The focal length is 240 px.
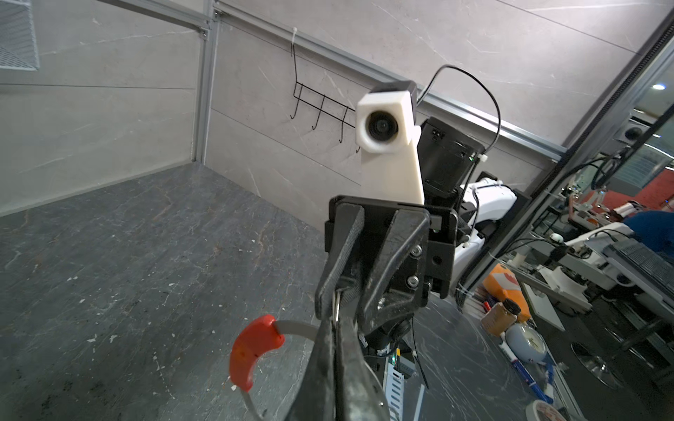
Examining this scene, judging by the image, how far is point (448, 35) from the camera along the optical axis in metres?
0.563

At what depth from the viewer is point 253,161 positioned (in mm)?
853

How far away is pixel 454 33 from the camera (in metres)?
0.559

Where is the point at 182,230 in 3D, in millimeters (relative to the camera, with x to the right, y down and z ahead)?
(-385, 72, 587)

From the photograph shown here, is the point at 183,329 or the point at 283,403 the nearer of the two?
the point at 283,403

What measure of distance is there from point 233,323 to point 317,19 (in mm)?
718

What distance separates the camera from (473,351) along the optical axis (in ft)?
1.992

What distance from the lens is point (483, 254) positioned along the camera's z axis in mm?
691

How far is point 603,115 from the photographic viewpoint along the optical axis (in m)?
0.500

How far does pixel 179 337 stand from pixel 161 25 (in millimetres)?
693

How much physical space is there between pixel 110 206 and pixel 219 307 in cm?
37.5

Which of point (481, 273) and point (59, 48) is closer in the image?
point (59, 48)

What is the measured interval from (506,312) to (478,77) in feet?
1.912

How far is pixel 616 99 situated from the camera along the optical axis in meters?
0.489

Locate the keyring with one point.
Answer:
[251, 350]

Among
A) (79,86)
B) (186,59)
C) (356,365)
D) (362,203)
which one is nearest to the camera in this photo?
(356,365)

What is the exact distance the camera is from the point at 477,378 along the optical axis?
0.548 meters

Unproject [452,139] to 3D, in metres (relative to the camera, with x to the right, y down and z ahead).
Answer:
(0.103, -0.050, 0.211)
